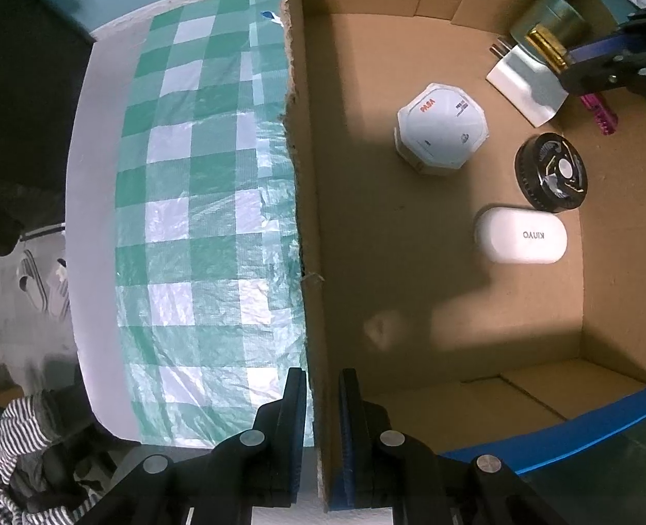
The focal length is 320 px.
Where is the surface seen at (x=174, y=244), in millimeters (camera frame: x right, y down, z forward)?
(-101, -14, 199)

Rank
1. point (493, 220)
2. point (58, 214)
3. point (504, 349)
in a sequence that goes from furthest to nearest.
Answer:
point (58, 214)
point (504, 349)
point (493, 220)

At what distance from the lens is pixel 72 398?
2.097ft

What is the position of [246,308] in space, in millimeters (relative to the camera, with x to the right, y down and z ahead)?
(-49, 29, 198)

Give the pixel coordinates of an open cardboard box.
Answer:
(632, 235)

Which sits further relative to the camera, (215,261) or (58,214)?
(58,214)

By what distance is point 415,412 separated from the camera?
159 mm

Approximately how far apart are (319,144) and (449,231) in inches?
4.01

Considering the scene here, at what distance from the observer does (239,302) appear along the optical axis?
0.20 m

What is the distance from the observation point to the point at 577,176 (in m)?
0.17

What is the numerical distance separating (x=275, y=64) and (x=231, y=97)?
0.04m

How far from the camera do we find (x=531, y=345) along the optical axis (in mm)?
195

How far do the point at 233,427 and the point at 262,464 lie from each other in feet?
0.49

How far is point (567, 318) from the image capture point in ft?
0.64

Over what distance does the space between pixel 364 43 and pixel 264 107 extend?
94 millimetres

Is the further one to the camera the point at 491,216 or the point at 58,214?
the point at 58,214

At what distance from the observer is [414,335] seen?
0.20 m

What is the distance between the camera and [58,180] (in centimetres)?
49.1
